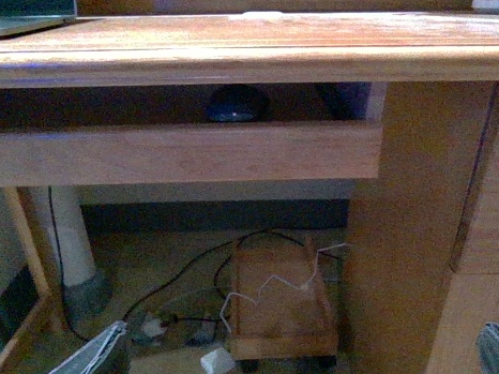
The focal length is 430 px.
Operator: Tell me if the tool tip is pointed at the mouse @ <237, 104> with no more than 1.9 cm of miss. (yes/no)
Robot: no
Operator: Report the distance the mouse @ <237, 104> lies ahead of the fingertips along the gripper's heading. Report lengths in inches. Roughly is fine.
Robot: 12 in
